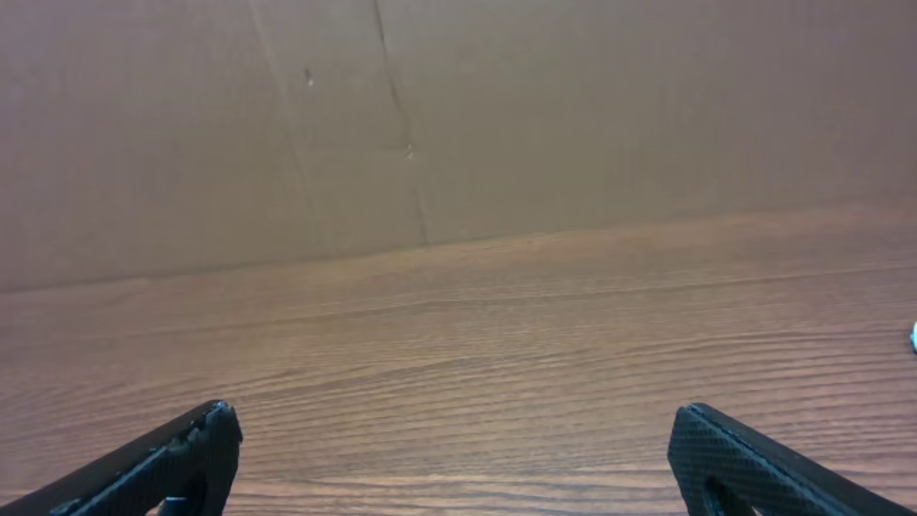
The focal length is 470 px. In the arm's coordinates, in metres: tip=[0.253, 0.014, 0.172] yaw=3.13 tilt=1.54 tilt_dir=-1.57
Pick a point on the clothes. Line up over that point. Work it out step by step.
Clothes: at (913, 337)
Spot straight below the gripper: below the picture
Gap right in the picture ≈ 0.316 m
Gap up in the picture ≈ 0.216 m
Picture right, in the arm's axes = (cos(yaw), sin(yaw)) = (cos(3.13), sin(3.13)) = (-1.000, 0.012)
Picture up, in the arm's axes = (-sin(yaw), cos(yaw)) = (-0.012, -1.000)
Move = gap right · picture right + gap up · picture up = 0.316 · (-1.000, 0.012) + 0.216 · (-0.012, -1.000) = (-0.319, -0.212) m
Goal = tip + move = (0.253, 0.014) + (-0.319, -0.212) = (-0.066, -0.198) m
Length of the move = √((-0.319)² + (-0.212)²) = 0.383 m
Already lined up (within 0.02 m)? 0.383 ≥ 0.02, so no
